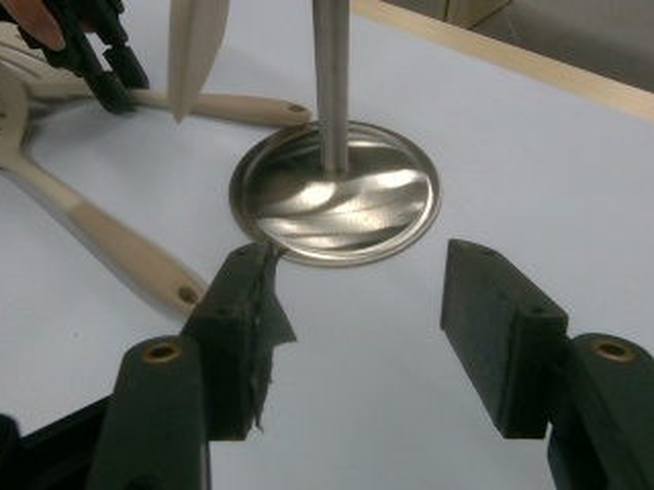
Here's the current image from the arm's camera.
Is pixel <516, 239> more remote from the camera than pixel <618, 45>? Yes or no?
No.

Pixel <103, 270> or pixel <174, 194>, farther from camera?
Pixel <174, 194>.

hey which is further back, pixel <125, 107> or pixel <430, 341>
Pixel <125, 107>.

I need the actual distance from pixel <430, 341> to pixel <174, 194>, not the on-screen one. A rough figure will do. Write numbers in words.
Twenty centimetres.

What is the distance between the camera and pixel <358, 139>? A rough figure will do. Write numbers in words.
Thirty-four centimetres.

